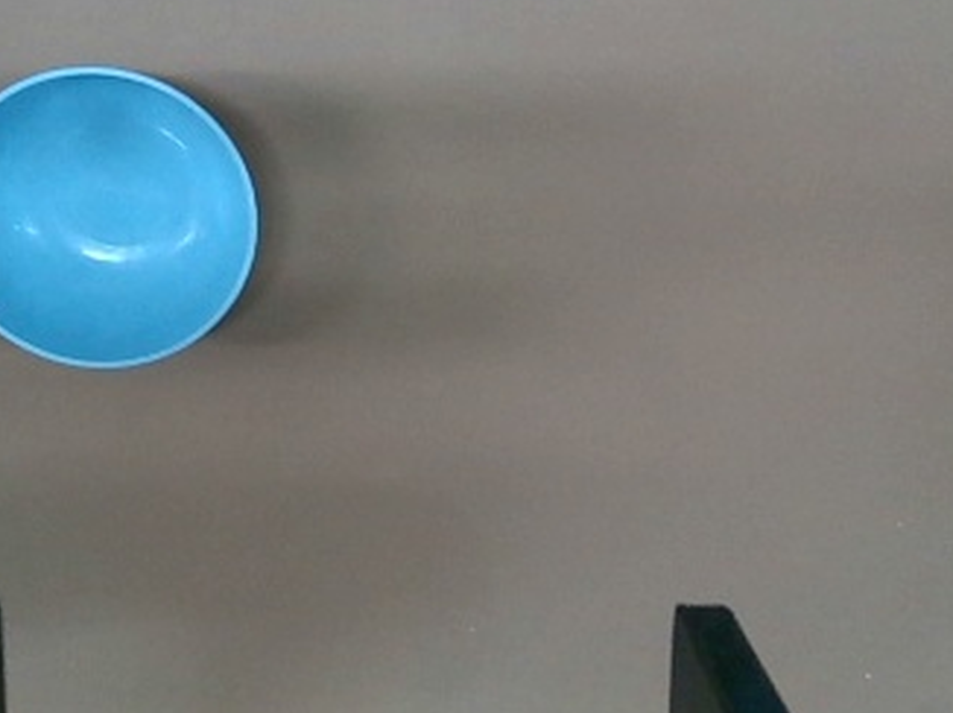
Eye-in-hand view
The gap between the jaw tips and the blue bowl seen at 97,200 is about 393 millimeters.
